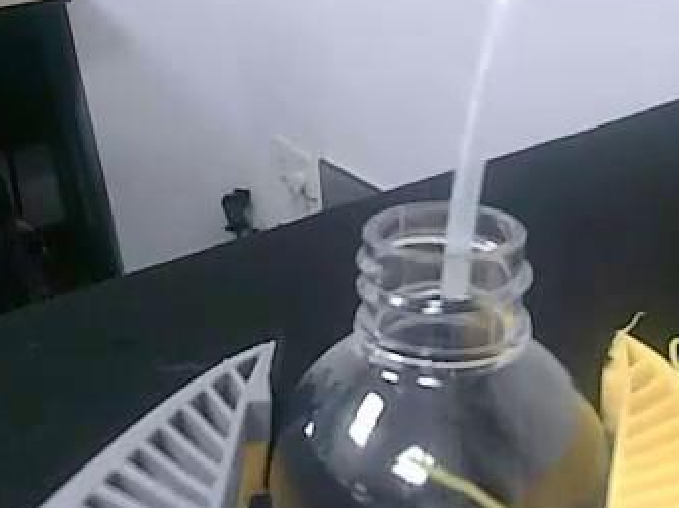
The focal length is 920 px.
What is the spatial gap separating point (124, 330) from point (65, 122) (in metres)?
1.202

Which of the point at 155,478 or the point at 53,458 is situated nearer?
the point at 155,478

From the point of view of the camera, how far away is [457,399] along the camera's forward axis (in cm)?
10.9

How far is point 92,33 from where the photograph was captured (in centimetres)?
171.9

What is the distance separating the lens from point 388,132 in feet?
4.566

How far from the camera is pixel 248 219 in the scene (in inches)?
74.63

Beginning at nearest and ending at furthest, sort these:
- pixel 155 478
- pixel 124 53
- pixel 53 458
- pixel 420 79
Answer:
1. pixel 155 478
2. pixel 53 458
3. pixel 420 79
4. pixel 124 53

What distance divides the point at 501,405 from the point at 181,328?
42.2cm

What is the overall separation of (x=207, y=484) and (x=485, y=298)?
0.038 m

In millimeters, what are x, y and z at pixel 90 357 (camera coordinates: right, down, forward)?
(-130, 54, 500)

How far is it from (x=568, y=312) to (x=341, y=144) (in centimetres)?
104.6

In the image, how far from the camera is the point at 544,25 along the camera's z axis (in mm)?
1064

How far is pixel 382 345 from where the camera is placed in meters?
0.113

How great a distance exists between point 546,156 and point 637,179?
8.4 centimetres

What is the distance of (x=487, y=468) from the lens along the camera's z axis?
107 millimetres

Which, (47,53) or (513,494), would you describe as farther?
(47,53)

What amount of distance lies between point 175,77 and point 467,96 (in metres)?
0.746

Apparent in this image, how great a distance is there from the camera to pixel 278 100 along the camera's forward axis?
5.364 feet

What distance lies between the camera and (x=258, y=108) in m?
1.707

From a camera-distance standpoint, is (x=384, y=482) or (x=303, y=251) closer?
(x=384, y=482)

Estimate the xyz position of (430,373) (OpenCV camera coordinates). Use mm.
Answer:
(11, 14, 111)

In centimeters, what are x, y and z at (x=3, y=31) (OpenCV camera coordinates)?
(-54.9, -36.6, 155.6)

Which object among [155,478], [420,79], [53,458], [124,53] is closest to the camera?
[155,478]
